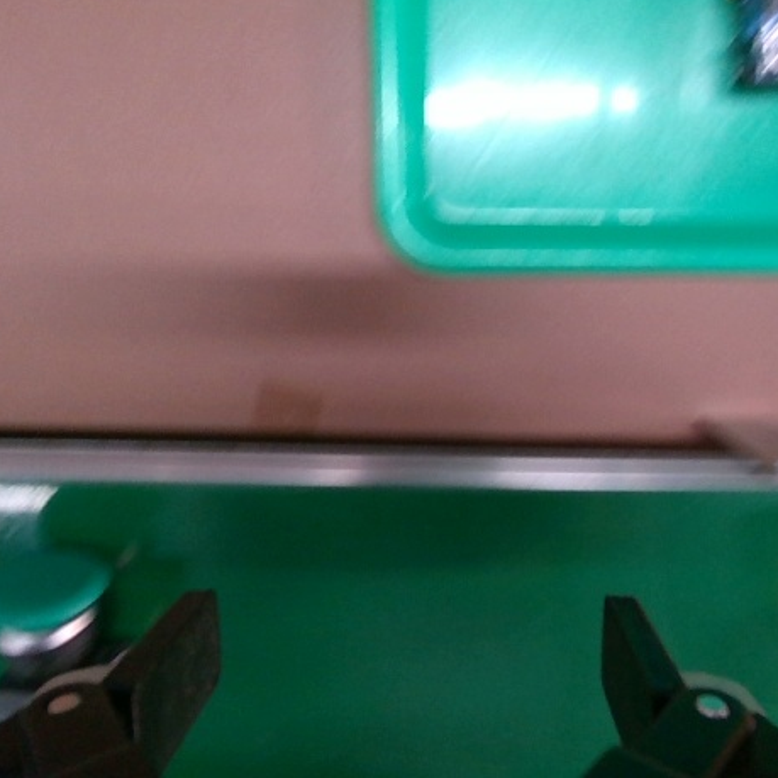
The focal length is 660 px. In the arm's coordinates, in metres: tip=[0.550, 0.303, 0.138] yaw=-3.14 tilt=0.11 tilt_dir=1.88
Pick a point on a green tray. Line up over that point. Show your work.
Green tray: at (566, 126)
Spot straight below the gripper: (421, 494)
Gap right in the image ~ 0.063 m
Gap up in the image ~ 0.135 m
Image right, in the arm's axes = (cos(yaw), sin(yaw)) = (cos(-3.14), sin(-3.14)) = (-1.000, -0.002)
Image up, in the arm's axes = (-sin(yaw), cos(yaw)) = (0.002, -1.000)
Move = gap right * image right + gap up * image up = 0.063 * (-1.000, -0.002) + 0.135 * (0.002, -1.000) = (-0.063, -0.135) m
Goal = tip + move = (0.550, 0.303) + (-0.063, -0.135) = (0.487, 0.168) m
Length of the move = sqrt((-0.063)**2 + (-0.135)**2) = 0.149 m
Lined up before the move (within 0.02 m)? 0.149 >= 0.02, so no
